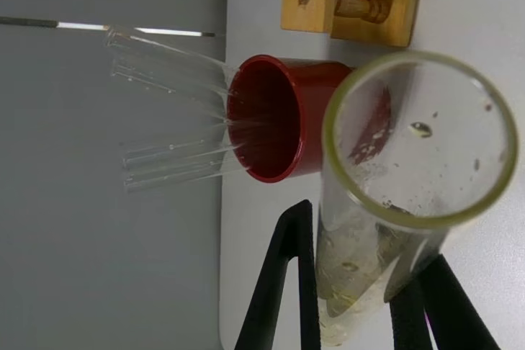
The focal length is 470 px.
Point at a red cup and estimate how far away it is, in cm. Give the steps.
Pixel: (261, 130)
Opposite edges: (258, 180), (296, 60)
Apparent span = √((296 - 258)² + (180 - 60)²) = 126 px
True span ≈ 8.3 cm
Depth = focal length × true span / apparent span = 470 × 8.3 / 126 = 31.0 cm
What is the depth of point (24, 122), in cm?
37.5
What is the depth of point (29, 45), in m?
0.358
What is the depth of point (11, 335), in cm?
42.6
